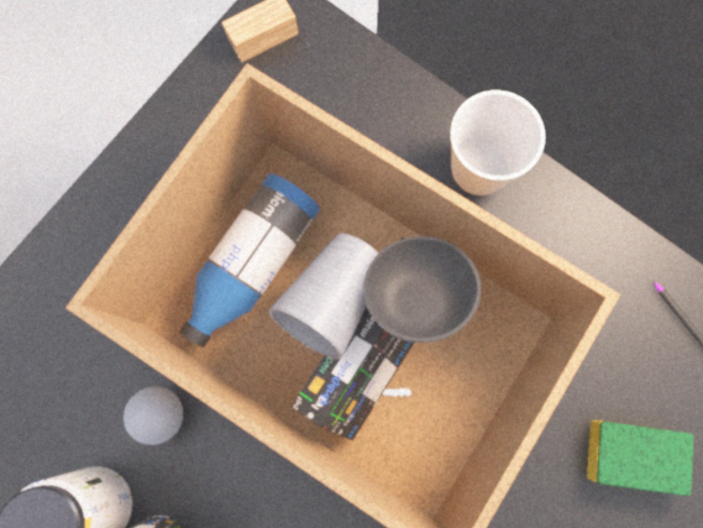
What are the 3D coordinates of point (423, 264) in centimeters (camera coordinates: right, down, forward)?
(6.7, 0.0, 63.3)

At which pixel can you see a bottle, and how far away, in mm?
(248, 256), 681 mm

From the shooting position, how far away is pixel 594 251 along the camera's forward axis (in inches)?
29.40

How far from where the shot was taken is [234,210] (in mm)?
757

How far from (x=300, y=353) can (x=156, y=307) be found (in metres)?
0.163

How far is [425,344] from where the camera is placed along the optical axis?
28.66 inches

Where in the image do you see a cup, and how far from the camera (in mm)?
(494, 141), 758 mm

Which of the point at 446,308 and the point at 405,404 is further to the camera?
the point at 405,404

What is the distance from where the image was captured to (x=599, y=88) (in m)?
1.027

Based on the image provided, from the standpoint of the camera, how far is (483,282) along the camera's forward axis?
2.425 ft

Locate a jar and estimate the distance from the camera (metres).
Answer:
(66, 512), 0.580 metres

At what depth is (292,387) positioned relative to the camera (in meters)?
0.722

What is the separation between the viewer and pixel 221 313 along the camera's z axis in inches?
26.98

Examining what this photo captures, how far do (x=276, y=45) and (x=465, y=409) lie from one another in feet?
1.522

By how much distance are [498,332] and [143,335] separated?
0.361 m

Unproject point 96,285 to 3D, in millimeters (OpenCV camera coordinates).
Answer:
(-212, 18, 578)

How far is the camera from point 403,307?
0.620 m

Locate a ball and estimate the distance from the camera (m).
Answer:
(153,416), 0.667 m

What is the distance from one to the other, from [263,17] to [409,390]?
1.438 feet

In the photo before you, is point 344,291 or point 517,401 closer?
point 344,291
